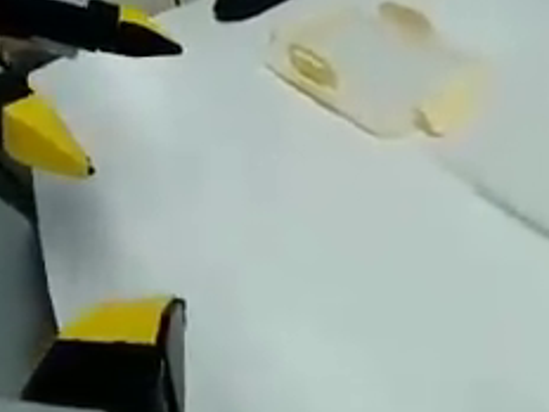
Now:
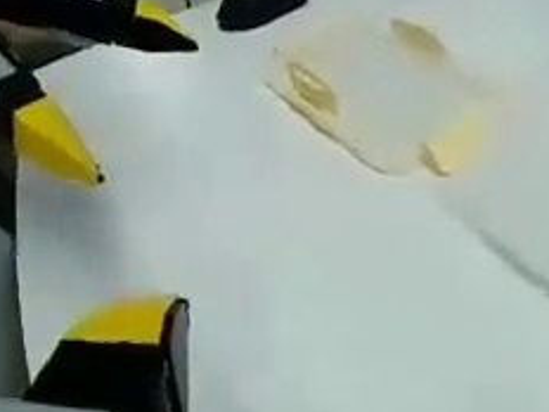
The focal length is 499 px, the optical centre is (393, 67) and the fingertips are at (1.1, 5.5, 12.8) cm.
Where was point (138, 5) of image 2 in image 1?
[121, 12]
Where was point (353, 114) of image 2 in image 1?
[351, 88]
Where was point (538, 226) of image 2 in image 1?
[528, 178]
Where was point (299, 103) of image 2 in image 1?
[300, 80]
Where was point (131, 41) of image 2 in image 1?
[115, 47]
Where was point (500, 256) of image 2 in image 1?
[495, 205]
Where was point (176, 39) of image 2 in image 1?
[161, 42]
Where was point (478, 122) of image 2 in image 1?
[467, 89]
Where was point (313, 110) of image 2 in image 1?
[314, 85]
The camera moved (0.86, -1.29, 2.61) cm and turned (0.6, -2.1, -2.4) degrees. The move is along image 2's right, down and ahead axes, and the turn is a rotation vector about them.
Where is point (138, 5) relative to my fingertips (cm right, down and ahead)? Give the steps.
Match in image 1: (121, 12)
Lens distortion: too large to triangulate
Depth by eye ≈ 27.8 cm
Right of the camera ≈ -15.7 cm
Down from the camera ≈ -3.8 cm
From the fingertips = (right, down, depth) − fingertips = (-15.7, -3.8, 27.8) − (1.1, 5.5, 12.8) = (-16.8, -9.3, 15.0) cm
Would the fingertips close on that exact spot? no
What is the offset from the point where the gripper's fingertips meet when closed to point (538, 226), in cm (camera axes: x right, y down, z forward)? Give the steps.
Match in image 1: (528, 178)
Lens distortion: too large to triangulate
Depth by eye ≈ 24.3 cm
Right of the camera ≈ 7.5 cm
Down from the camera ≈ 8.3 cm
From the fingertips = (right, down, depth) − fingertips = (7.5, 8.3, 24.3) − (1.1, 5.5, 12.8) = (6.4, 2.8, 11.5) cm
Would the fingertips close on that exact spot? no
